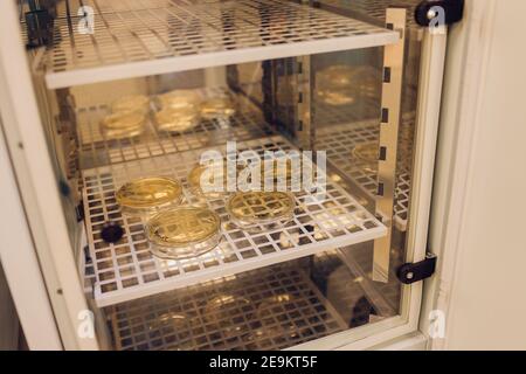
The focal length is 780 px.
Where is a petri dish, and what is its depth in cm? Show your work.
Position in the image: (184, 233)
Endpoints: (147, 237), (220, 227)
Size in pixels = sqrt((220 - 147)**2 + (237 - 227)**2) = 74 px
Real size ~ 9.2 cm
Distance = focal length * real size / size in pixels = 780 * 9.2 / 74 = 97.0 cm
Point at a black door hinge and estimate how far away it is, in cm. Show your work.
Position in the image: (417, 270)
Endpoints: (399, 278), (435, 262)
Size in pixels = sqrt((435 - 399)**2 + (278 - 262)**2) = 39 px
Real size ~ 4.8 cm
Distance = focal length * real size / size in pixels = 780 * 4.8 / 39 = 96.0 cm
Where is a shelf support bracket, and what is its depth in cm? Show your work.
Position in the image: (388, 139)
Endpoints: (381, 279), (398, 8)
Size in pixels = sqrt((398 - 381)**2 + (279 - 8)**2) = 272 px
Real size ~ 31.9 cm
Distance = focal length * real size / size in pixels = 780 * 31.9 / 272 = 91.5 cm
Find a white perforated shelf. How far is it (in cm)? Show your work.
Position in the image: (235, 243)
Endpoints: (88, 239), (375, 220)
Size in pixels = sqrt((375 - 88)**2 + (239 - 220)**2) = 288 px
Real size ~ 35.5 cm
Distance = focal length * real size / size in pixels = 780 * 35.5 / 288 = 96.1 cm
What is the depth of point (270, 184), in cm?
110.7
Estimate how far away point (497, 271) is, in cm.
88.5
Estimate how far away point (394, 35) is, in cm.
85.5
